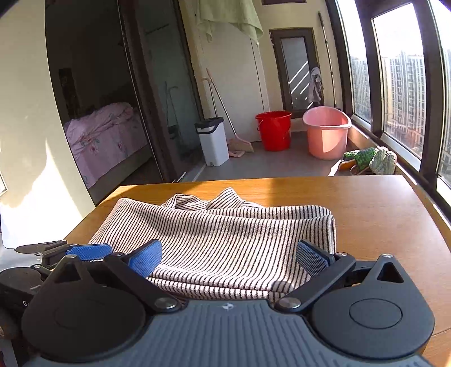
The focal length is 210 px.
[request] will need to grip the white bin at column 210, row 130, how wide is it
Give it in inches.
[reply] ~9.0 inches.
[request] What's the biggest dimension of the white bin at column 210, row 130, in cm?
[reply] ~41.0 centimetres.
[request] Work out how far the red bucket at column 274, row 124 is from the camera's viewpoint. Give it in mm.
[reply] ~1770 millimetres.
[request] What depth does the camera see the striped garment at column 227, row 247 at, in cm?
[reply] ~21.3 centimetres.
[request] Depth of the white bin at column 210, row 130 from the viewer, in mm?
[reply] ~1671 millimetres.
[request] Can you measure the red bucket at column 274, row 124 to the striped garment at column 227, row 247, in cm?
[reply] ~174.0 centimetres.
